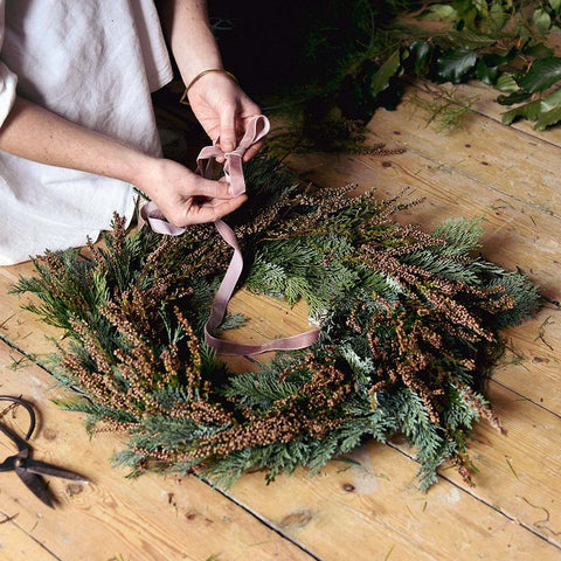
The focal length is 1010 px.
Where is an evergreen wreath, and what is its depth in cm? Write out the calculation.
Pixel: (305, 396)
Endpoints: (60, 347), (533, 309)
Size in the image = sqrt((533 - 60)**2 + (347 - 309)**2) = 475 px
Real size ~ 47.1 cm
Distance = focal length * real size / size in the image = 1010 * 47.1 / 475 = 100.1 cm
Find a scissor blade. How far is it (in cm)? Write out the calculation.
Pixel: (52, 471)
Endpoints: (26, 464), (88, 482)
Size in the image = sqrt((88 - 26)**2 + (482 - 464)**2) = 65 px
Real size ~ 6.0 cm
Distance = focal length * real size / size in the image = 1010 * 6.0 / 65 = 93.2 cm
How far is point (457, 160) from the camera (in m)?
1.269
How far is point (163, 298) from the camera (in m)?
1.040
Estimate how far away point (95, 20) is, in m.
1.049
